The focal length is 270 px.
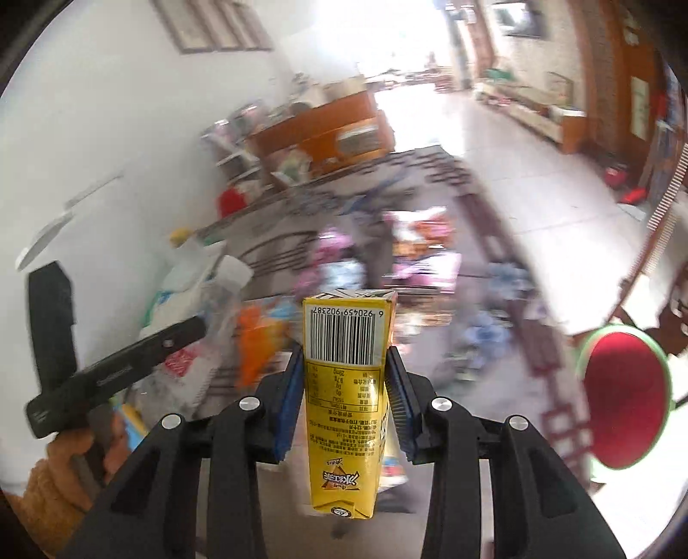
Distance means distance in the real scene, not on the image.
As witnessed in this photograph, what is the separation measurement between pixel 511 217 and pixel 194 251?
159.4 centimetres

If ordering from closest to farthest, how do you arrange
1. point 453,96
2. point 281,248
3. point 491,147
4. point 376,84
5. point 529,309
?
point 529,309 < point 281,248 < point 491,147 < point 453,96 < point 376,84

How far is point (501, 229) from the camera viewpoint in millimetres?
365

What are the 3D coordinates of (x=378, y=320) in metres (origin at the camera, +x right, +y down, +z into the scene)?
(0.013, 0.012, 0.104)

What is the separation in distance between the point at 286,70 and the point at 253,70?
3.960ft

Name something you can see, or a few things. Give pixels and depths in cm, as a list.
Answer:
- yellow drink carton [344, 387]: 10.5 cm

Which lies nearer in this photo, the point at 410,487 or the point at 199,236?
the point at 410,487

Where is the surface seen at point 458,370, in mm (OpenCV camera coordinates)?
(129, 91, 271)

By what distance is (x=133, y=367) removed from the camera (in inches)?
4.65

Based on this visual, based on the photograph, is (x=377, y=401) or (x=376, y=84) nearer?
(x=377, y=401)

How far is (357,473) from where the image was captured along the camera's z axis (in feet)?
0.333

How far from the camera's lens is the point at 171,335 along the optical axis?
0.159m

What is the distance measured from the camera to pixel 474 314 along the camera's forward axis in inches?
11.93

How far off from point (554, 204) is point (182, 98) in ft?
7.181

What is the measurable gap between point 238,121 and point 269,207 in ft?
2.870

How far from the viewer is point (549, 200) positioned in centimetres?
127.1

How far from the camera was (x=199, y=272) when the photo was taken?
1.896 ft

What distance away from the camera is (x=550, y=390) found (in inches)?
8.14
